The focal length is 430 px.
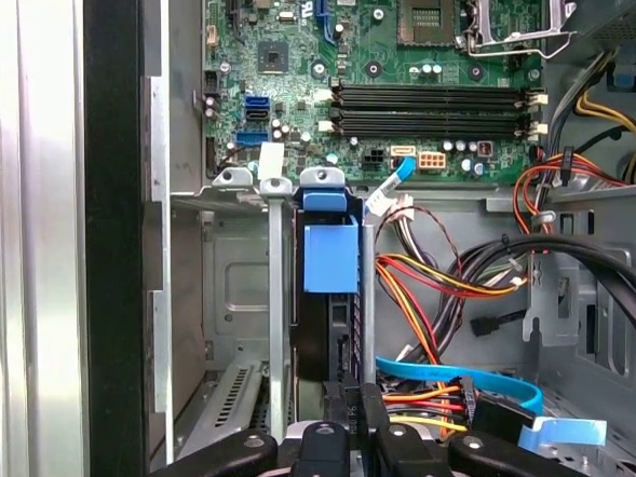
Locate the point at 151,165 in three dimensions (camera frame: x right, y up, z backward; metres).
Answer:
(-0.060, 0.026, -0.154)

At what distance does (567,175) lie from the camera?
0.273 m

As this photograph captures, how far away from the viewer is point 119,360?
0.150 m

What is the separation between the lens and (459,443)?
0.333ft

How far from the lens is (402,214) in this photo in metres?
0.303

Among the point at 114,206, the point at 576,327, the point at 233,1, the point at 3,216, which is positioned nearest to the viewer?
the point at 114,206

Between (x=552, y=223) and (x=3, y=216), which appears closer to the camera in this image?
(x=552, y=223)

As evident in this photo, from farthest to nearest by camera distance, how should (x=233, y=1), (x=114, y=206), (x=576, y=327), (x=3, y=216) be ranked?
(x=3, y=216) → (x=233, y=1) → (x=576, y=327) → (x=114, y=206)

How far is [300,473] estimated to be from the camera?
0.092 m

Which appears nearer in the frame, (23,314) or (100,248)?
(100,248)

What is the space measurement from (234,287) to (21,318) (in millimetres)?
163

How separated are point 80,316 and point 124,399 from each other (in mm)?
208

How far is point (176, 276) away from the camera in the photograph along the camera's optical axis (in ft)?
0.833

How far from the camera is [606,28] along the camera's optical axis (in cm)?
26.5

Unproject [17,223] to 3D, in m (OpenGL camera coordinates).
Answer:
(-0.224, 0.011, -0.321)

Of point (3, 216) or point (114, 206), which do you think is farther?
point (3, 216)

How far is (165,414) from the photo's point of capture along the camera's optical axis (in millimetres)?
158

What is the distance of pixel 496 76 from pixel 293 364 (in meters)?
0.260

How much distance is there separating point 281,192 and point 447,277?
0.129 meters

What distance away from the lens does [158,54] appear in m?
0.153

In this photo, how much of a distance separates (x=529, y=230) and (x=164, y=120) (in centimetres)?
25.9

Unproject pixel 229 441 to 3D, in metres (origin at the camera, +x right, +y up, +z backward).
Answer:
(-0.022, -0.051, -0.106)

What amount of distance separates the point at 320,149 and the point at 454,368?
17.2 centimetres
